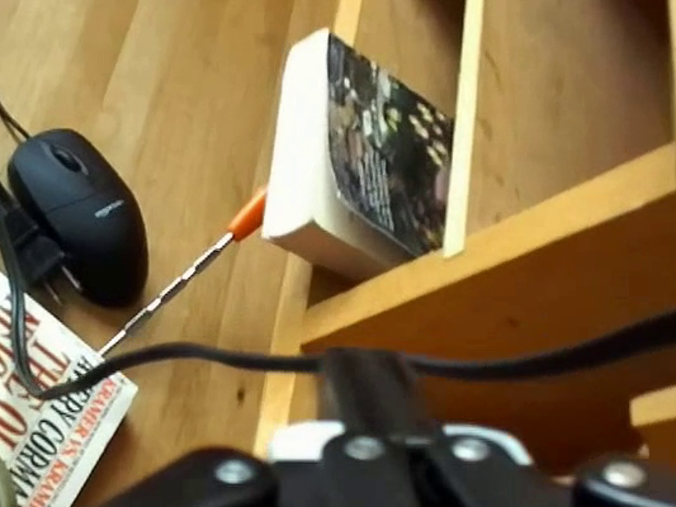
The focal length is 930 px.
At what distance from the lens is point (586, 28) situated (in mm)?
467

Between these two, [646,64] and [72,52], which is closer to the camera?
[646,64]

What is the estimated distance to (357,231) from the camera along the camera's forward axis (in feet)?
1.25

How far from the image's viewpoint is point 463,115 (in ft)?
1.23

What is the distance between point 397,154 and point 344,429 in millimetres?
288

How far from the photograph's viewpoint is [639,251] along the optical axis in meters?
0.30

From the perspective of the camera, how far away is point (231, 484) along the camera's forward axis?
11.4 cm

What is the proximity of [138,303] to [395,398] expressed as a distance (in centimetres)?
40.1

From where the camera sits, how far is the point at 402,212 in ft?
1.30

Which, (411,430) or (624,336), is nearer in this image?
(411,430)

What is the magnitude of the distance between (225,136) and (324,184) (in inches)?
10.58

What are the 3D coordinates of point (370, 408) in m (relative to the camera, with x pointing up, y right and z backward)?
(-0.024, 0.005, -0.143)

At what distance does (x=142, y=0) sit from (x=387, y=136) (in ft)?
0.92

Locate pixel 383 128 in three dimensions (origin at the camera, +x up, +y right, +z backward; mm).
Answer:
(54, 18, -419)

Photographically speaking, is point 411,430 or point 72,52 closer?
point 411,430

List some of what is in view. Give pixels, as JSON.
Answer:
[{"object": "black cord", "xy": [208, 358]}]

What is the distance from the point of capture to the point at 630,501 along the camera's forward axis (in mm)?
120

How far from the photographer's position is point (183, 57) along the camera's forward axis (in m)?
0.63
